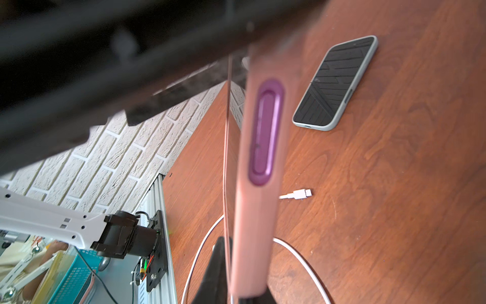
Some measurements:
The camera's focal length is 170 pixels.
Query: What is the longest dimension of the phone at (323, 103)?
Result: 6.2 in.
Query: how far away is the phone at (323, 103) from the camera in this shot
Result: 10.6 in.
